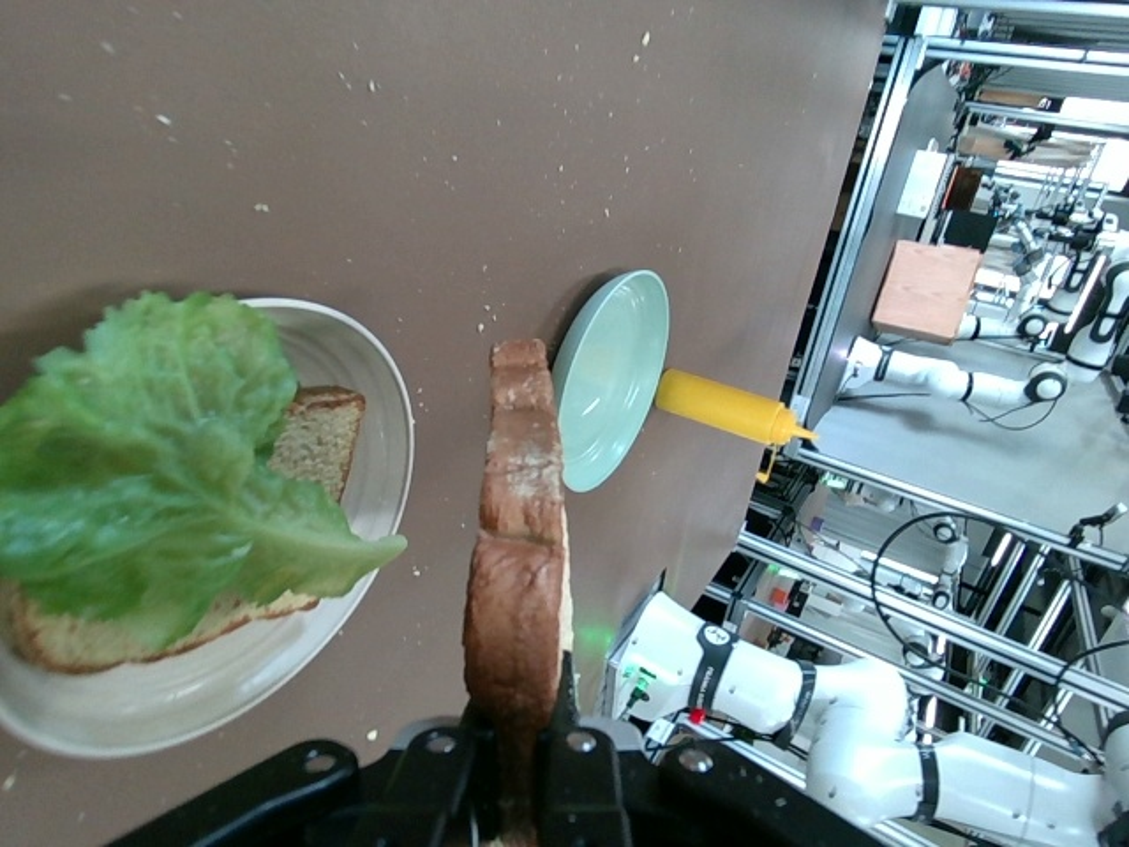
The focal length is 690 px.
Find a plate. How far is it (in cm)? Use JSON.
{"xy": [613, 348], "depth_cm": 60.0}
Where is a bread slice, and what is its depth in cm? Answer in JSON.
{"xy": [314, 445], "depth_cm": 30.9}
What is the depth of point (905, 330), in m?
2.85
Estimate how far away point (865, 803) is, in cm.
84.5
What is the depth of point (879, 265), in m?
2.58
